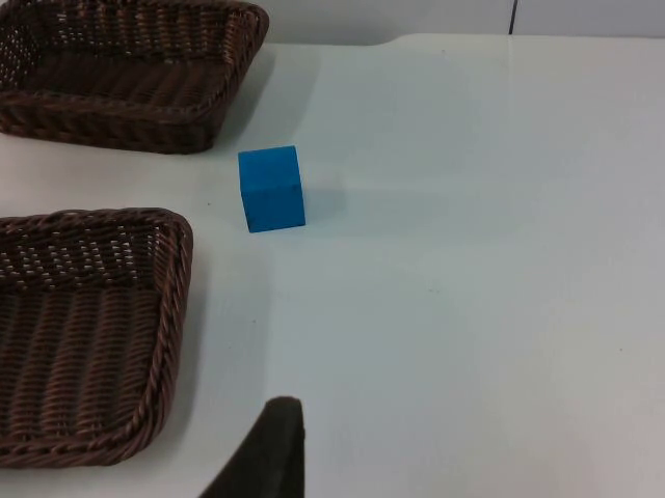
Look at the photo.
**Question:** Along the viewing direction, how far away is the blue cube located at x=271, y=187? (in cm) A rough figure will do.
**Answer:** 50

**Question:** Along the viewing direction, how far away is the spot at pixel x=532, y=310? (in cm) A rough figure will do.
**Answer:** 47

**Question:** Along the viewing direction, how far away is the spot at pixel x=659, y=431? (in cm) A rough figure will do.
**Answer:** 40

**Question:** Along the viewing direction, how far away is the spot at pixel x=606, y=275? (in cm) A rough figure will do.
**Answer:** 49

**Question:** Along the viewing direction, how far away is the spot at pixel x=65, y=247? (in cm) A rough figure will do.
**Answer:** 47

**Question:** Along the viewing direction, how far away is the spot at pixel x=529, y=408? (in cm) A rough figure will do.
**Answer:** 42

